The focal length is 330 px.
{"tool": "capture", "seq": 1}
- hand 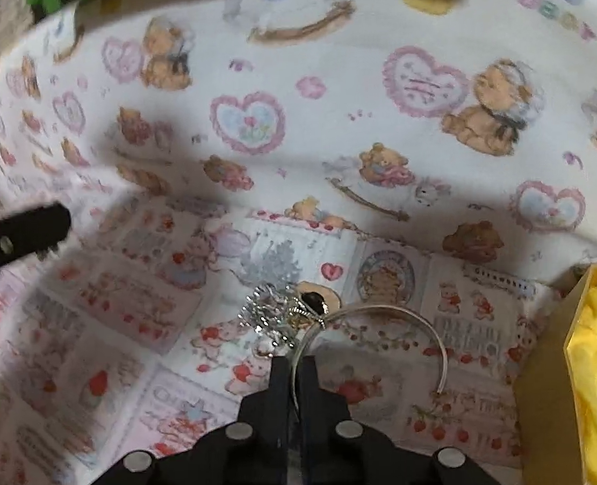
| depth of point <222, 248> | 0.169 meters |
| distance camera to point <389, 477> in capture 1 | 0.056 meters |
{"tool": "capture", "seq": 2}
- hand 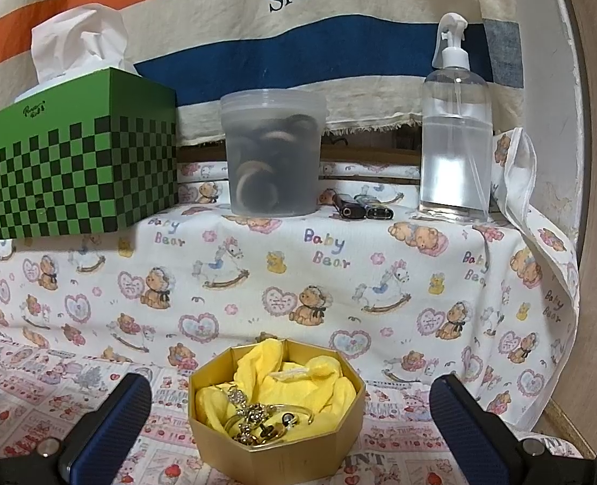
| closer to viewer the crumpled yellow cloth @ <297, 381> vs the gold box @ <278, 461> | the gold box |
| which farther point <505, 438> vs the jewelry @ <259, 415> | the jewelry @ <259, 415> |
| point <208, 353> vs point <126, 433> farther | point <208, 353> |
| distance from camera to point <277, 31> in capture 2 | 0.301 meters |
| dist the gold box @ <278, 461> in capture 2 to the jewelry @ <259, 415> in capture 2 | 0.051 meters |
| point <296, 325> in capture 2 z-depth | 0.269 meters |
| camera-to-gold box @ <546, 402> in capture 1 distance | 0.083 meters |
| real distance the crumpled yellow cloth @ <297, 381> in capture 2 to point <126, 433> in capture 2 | 0.179 meters |
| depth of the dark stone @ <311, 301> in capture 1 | 0.146 meters |
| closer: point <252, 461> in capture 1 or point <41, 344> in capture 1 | point <252, 461> in capture 1 |
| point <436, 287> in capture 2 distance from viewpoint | 0.250 meters |
